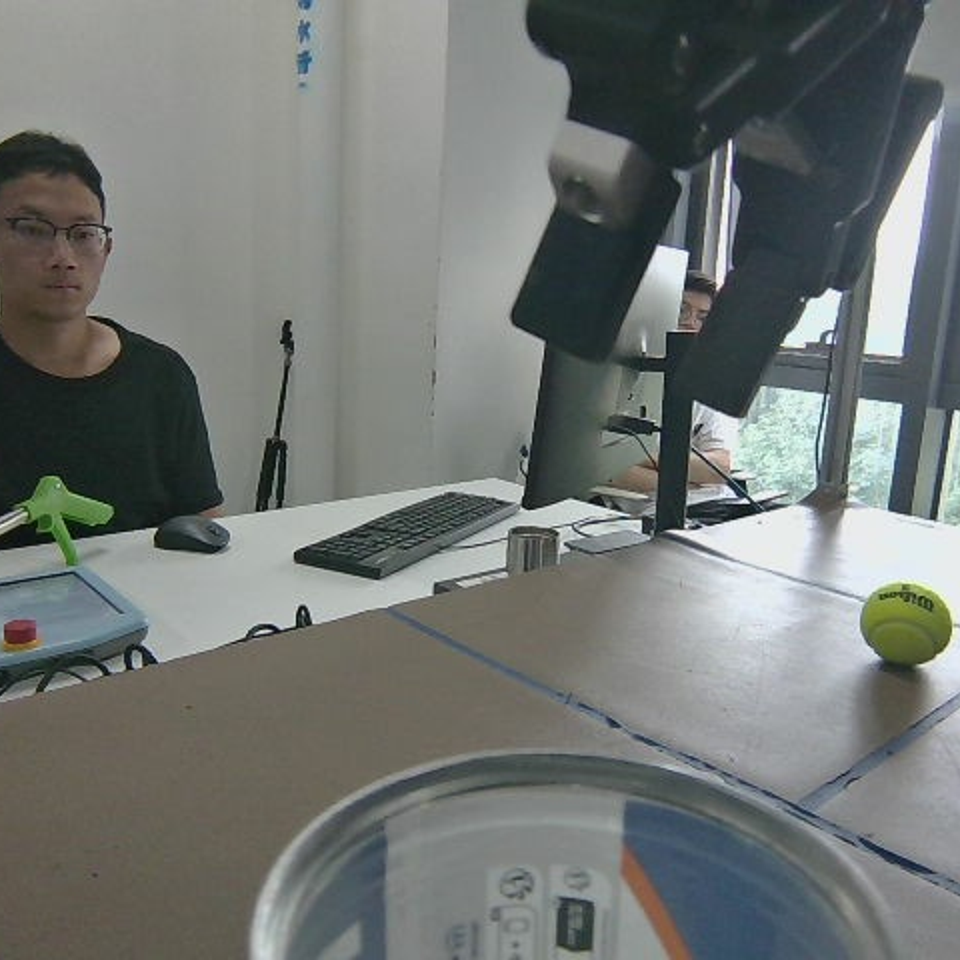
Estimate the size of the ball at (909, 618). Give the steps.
True span ~ 6.5 cm
Edge pixels: (876, 652), (935, 593)
Apparent span = sqrt((935 - 876)**2 + (652 - 593)**2) = 83 px
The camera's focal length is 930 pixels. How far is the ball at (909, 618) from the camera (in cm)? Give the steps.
Distance = focal length * true span / apparent span = 930 * 6.5 / 83 = 72.8 cm
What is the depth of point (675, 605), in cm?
86.7
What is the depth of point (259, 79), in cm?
238.8
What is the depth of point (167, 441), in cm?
144.3
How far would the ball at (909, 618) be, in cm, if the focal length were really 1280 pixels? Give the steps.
Distance = focal length * true span / apparent span = 1280 * 6.5 / 83 = 100.2 cm
